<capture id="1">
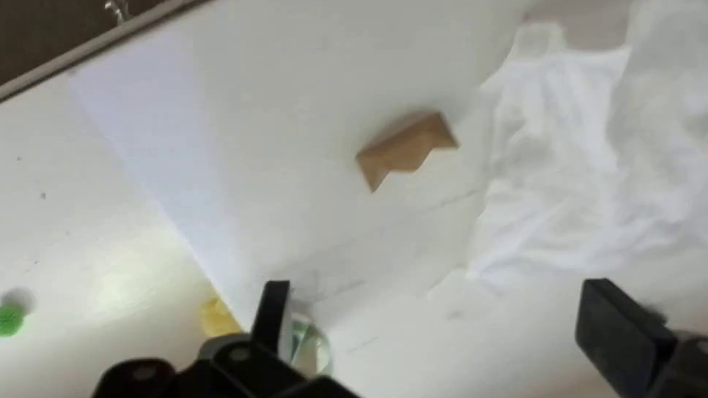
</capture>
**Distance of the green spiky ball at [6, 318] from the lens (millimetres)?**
631 mm

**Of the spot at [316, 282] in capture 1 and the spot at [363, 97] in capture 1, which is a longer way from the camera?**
The spot at [316, 282] in capture 1

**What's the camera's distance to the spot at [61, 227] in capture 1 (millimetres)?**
604 mm

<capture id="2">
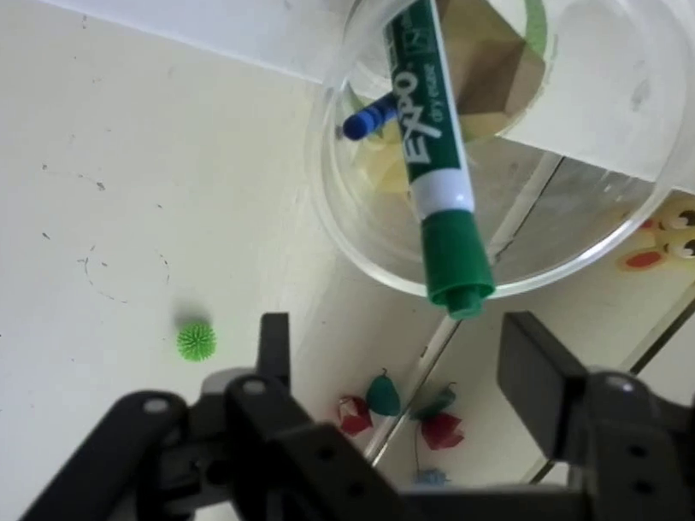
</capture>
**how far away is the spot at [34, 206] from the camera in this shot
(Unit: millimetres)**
513 mm

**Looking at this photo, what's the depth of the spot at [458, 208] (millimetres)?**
182 mm

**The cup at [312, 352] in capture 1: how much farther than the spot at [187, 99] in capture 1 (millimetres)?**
62 mm

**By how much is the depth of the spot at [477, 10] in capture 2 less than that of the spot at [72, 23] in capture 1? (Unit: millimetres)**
1116 mm

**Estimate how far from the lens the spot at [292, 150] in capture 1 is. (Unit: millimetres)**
354 mm

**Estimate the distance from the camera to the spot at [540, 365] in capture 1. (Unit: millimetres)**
454 mm

